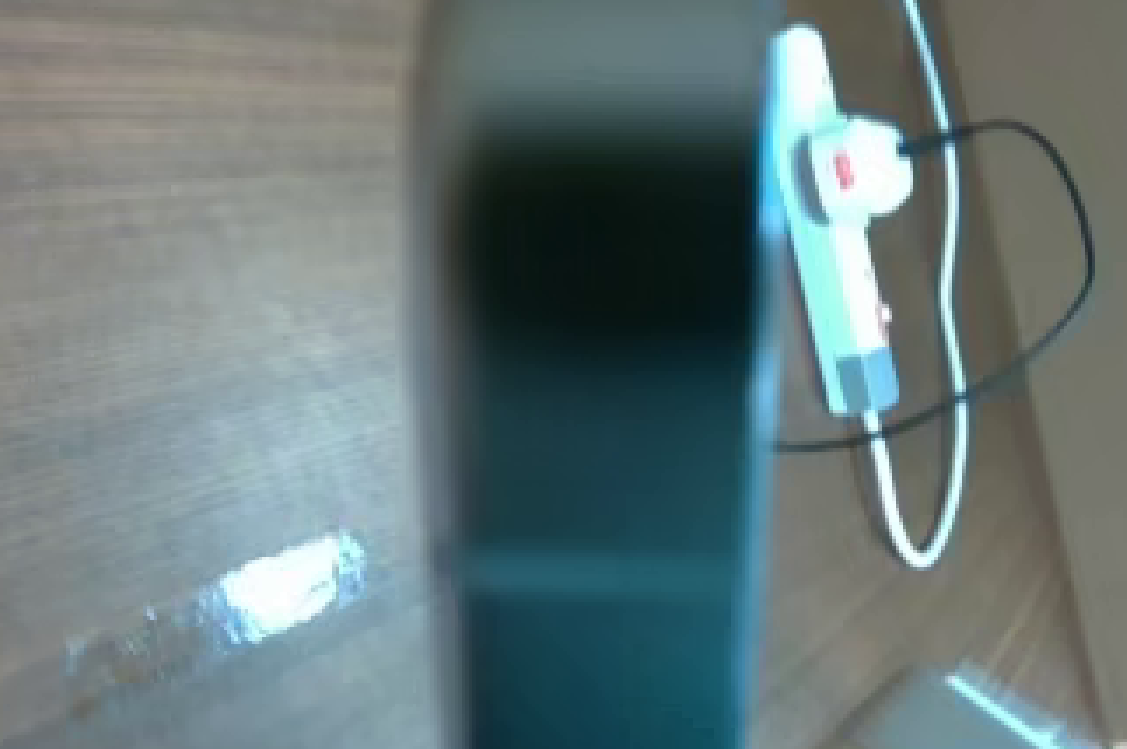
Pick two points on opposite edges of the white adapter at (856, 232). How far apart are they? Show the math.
Physical size ≈ 20.3 cm
Opposite edges: (812, 29), (895, 405)
Size in pixels = √((895 − 812)² + (405 − 29)²) = 385 px
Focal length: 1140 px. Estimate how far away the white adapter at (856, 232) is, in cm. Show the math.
Distance from the camera = focal length × physical size / size in pixels = 1140 × 20.3 / 385 = 60.1 cm
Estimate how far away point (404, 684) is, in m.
0.319
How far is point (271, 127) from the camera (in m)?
0.316
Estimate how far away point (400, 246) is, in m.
0.349
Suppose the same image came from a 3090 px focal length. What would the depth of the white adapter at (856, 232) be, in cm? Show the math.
Distance from the camera = focal length × physical size / size in pixels = 3090 × 20.3 / 385 = 162.9 cm
